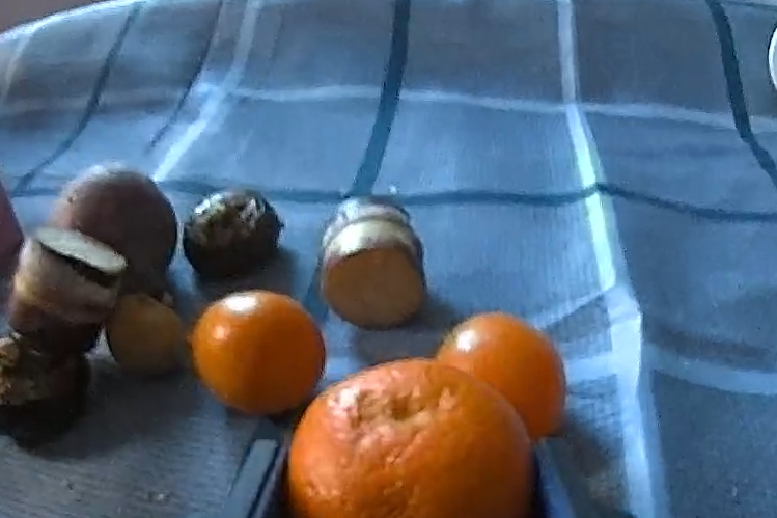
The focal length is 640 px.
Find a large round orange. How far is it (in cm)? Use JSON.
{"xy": [410, 466], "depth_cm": 9.9}
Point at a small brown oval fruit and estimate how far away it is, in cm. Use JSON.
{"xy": [144, 330], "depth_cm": 18.7}
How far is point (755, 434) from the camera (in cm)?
16.1
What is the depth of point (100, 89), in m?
0.387
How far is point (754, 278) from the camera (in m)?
0.218
